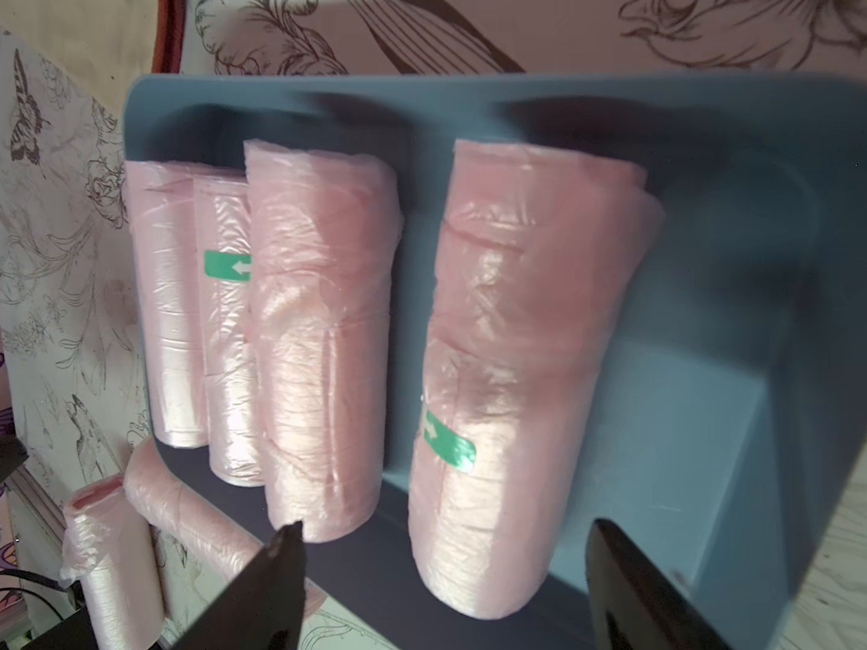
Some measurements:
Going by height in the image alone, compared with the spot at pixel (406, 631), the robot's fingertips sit higher.
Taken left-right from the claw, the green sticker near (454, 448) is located 0.1 cm to the right.
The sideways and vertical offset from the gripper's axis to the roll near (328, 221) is 3.9 cm to the left and 5.5 cm up.
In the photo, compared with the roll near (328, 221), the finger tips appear lower.
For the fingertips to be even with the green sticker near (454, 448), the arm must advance 2.6 cm.
